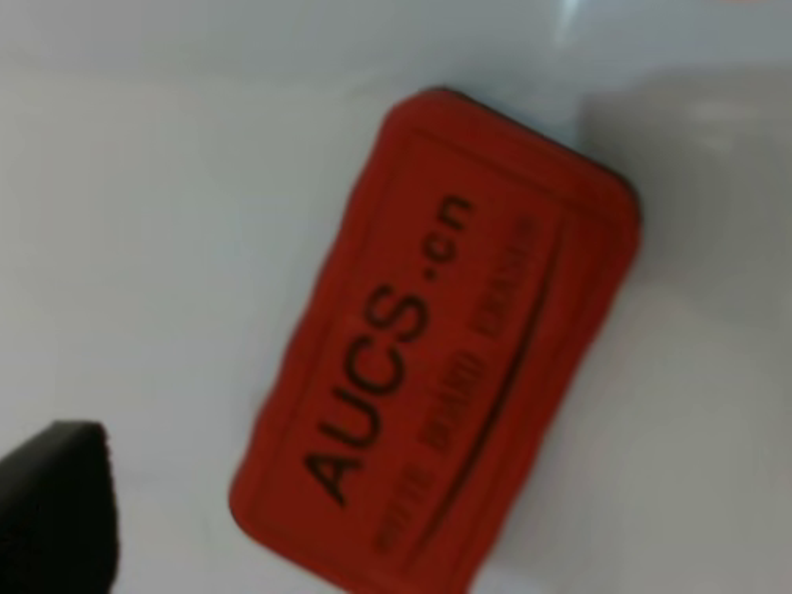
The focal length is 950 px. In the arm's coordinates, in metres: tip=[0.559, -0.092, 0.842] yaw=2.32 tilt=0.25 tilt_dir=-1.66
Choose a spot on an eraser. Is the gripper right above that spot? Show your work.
Eraser: at (483, 252)
Where the gripper would land: (513, 273)
Error right in the picture ≈ -0.006 m
Error up in the picture ≈ 0.004 m
Picture right, in the arm's axes = (cos(yaw), sin(yaw)) = (cos(2.32), sin(2.32)) = (-0.681, 0.732)
Picture up, in the arm's axes = (-sin(yaw), cos(yaw)) = (-0.732, -0.681)
Move = error right · picture right + error up · picture up = -0.006 · (-0.681, 0.732) + 0.004 · (-0.732, -0.681) = (0.001, -0.007) m
Goal = tip + move = (0.559, -0.092) + (0.001, -0.007) = (0.560, -0.099) m
Length of the move = √(0.001² + (-0.007)²) = 0.007 m
Lined up (within 0.02 m)? 0.007 < 0.02, so yes
